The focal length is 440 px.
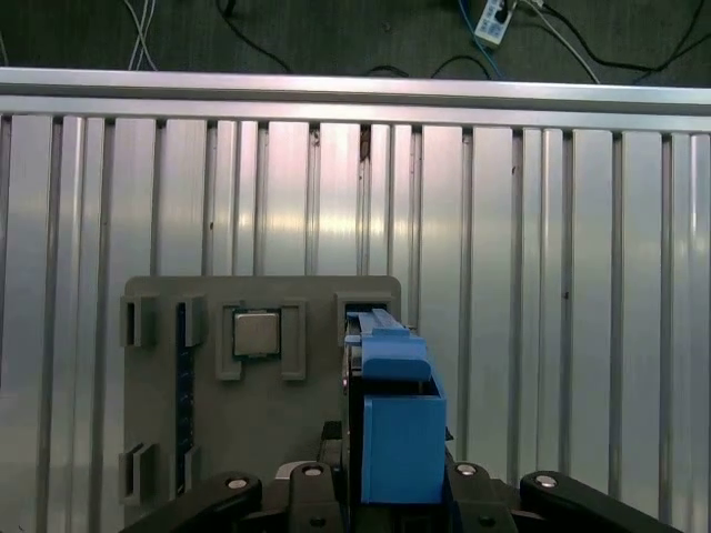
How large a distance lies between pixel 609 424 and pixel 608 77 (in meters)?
1.20

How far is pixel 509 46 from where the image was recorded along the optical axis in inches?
47.27

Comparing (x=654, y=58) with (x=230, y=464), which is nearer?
(x=230, y=464)

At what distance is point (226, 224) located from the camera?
34.2cm

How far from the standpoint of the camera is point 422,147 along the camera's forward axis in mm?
345

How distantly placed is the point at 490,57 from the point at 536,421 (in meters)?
1.13

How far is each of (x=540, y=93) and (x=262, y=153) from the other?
0.735 ft

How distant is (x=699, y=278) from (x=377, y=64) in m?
1.04

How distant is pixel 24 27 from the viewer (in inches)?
46.82

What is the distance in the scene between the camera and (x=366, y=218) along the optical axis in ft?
1.13

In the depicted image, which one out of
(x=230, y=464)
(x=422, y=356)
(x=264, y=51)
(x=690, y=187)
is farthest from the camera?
(x=264, y=51)

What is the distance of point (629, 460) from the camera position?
13.37 inches

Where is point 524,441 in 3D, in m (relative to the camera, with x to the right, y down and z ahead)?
(0.133, 0.131, 0.339)

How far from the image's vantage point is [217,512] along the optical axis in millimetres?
95

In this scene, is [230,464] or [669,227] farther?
[669,227]

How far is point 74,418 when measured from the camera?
334 mm

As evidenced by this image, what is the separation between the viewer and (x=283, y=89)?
34.3cm

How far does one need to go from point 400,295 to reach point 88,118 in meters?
0.28

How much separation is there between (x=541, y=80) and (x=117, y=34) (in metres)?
1.17

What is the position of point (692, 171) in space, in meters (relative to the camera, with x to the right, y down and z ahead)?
(0.272, -0.080, 0.348)

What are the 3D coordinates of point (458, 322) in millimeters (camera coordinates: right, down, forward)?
(81, 39, 341)

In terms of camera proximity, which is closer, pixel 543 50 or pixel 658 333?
pixel 658 333

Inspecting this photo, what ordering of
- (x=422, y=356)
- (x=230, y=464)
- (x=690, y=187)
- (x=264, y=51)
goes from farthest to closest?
1. (x=264, y=51)
2. (x=690, y=187)
3. (x=230, y=464)
4. (x=422, y=356)
